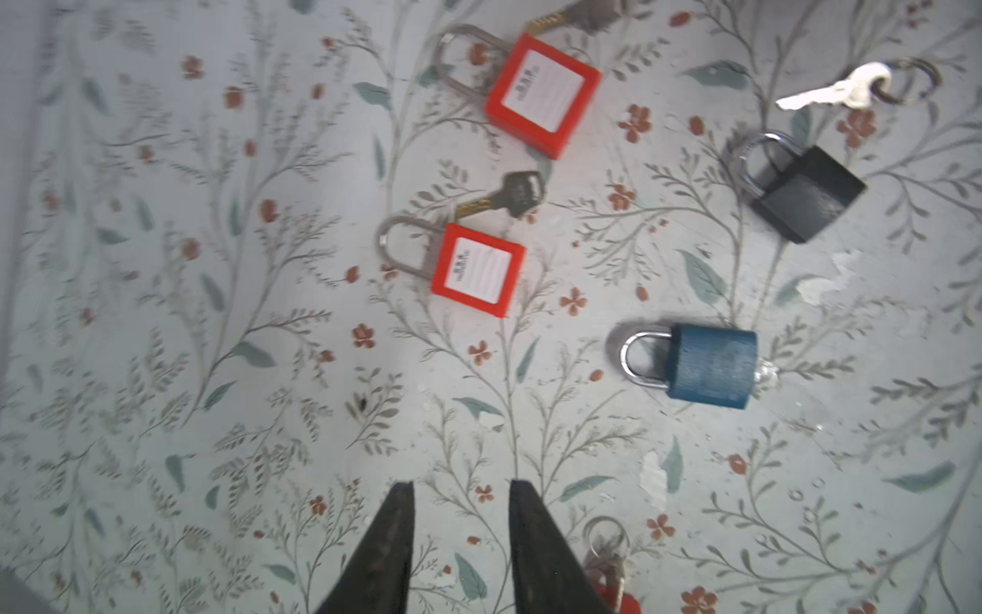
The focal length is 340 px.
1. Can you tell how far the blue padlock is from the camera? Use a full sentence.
From the viewpoint of this photo, the blue padlock is 17.2 centimeters away.
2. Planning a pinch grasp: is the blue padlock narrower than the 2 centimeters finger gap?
no
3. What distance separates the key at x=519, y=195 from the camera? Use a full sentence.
Relative to the camera, the key at x=519, y=195 sits at a depth of 19.8 centimeters.
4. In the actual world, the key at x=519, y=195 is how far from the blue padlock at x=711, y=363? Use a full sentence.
The segment joining the key at x=519, y=195 and the blue padlock at x=711, y=363 has a length of 12.9 centimeters.
